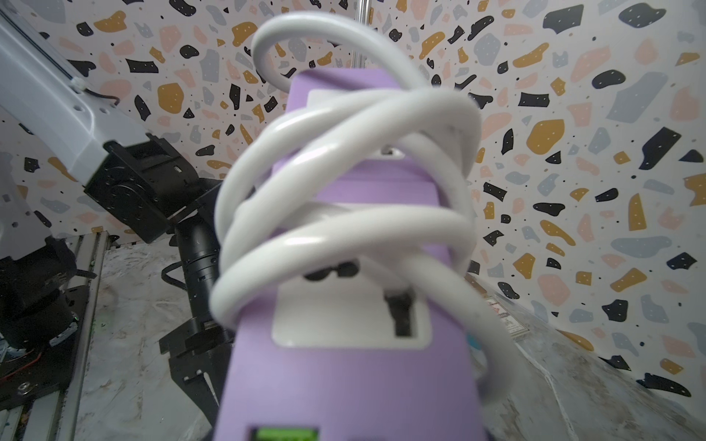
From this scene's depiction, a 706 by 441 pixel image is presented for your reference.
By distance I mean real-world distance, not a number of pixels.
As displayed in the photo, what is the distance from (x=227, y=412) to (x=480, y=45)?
0.71 meters

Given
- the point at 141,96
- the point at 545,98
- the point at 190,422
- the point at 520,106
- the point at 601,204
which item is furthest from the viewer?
the point at 141,96

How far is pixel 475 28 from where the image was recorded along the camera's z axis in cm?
54.7

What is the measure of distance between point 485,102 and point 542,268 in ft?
1.18

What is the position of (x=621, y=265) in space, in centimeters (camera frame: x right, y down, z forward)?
(47.7, 7.7, 43.0)

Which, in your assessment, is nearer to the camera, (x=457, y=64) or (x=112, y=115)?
(x=112, y=115)

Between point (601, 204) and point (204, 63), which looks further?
point (204, 63)

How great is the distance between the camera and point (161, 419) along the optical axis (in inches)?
11.87

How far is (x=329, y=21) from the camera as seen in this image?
0.07 m

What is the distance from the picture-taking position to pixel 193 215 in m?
0.26

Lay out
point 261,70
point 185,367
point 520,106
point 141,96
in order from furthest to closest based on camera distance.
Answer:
point 141,96, point 520,106, point 185,367, point 261,70

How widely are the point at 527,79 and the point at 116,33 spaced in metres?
0.84

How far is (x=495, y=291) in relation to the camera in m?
0.60

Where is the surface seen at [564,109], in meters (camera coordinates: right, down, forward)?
(0.401, -0.188, 0.455)

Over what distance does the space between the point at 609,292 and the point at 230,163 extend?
911mm

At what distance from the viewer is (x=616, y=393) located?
39.1 cm

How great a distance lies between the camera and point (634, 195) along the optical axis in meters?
0.41

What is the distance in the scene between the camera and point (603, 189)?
1.419 ft

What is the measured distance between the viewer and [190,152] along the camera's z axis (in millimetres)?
662

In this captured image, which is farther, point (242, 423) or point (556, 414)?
point (556, 414)

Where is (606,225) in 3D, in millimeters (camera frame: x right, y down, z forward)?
(458, 11, 437)

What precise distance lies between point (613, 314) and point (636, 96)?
34.6 cm

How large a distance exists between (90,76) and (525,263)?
999 millimetres
